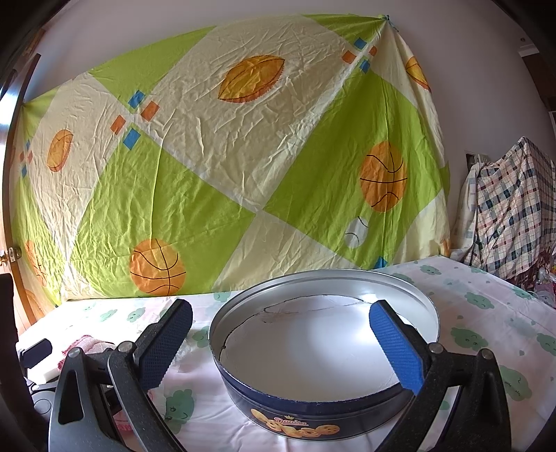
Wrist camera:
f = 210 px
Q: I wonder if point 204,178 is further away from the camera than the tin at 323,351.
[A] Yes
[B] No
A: [A] Yes
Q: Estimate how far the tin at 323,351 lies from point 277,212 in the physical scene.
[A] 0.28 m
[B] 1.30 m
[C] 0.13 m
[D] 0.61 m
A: [A] 0.28 m
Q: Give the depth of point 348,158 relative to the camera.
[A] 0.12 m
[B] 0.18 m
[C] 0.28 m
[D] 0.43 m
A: [D] 0.43 m
